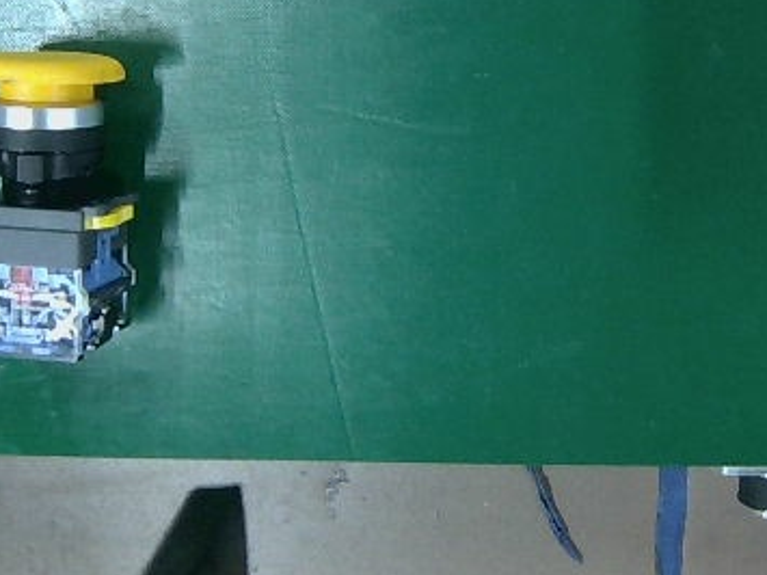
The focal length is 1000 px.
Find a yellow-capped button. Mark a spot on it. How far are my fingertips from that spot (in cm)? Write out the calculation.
Where the fingertips would meet: at (544, 504), depth ≈ 16.0 cm
Yellow-capped button: at (50, 78), depth ≈ 26.2 cm
Forward = object depth − fingertip depth = 26.2 − 16.0 = 10.2 cm
Right of the fingertips ≈ -12.2 cm
Down from the fingertips ≈ -7.4 cm
Total distance = √(forward² + right² + down²) = √(10.2² + (-12.2)² + (-7.4)²) = 17.5 cm
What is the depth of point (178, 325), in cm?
28.3
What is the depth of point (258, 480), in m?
0.36
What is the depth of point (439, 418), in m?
0.28
